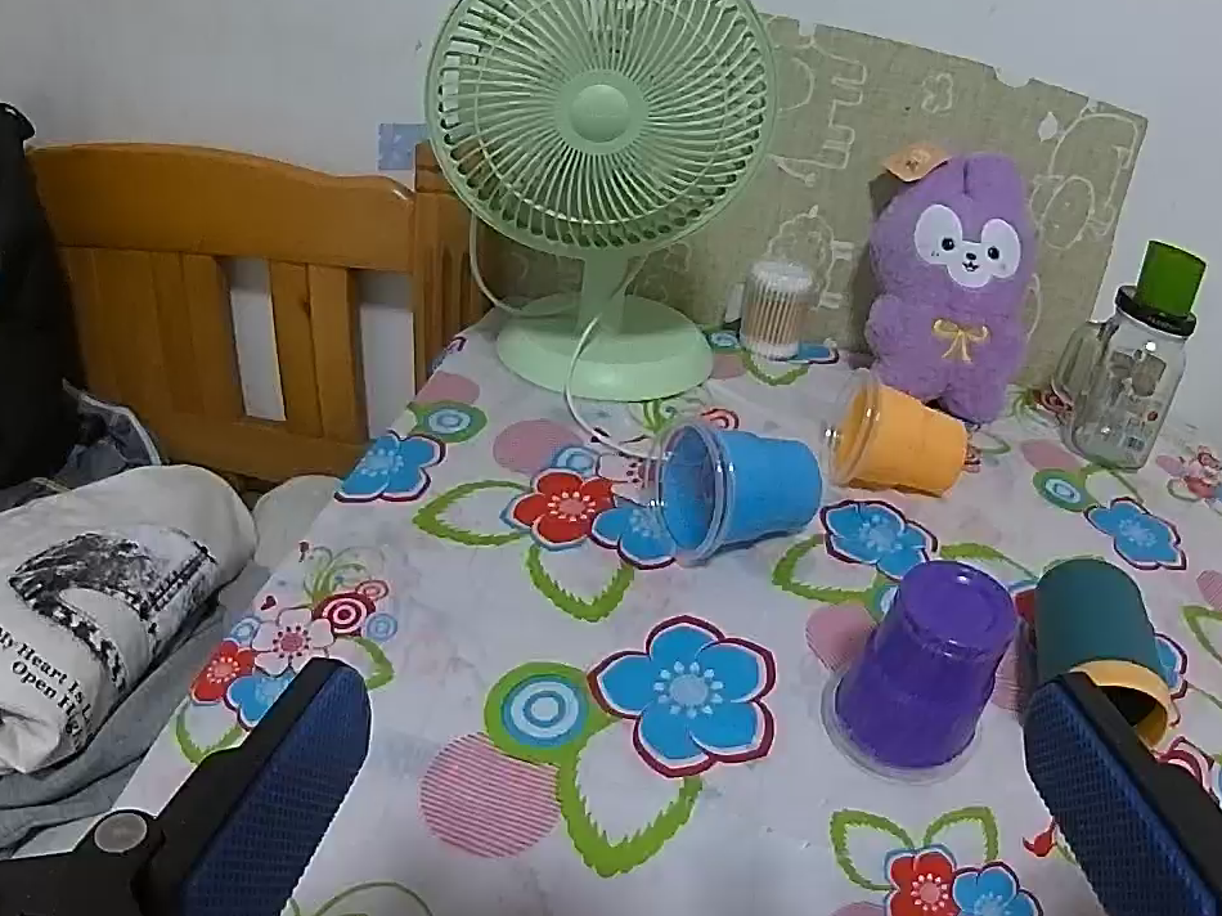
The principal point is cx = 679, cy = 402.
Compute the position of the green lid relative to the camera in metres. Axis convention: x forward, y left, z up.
(0.528, -0.376, 0.124)
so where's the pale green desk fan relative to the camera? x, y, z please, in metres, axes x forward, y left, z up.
(0.452, 0.053, 0.169)
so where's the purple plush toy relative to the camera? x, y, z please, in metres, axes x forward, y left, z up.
(0.593, -0.203, 0.126)
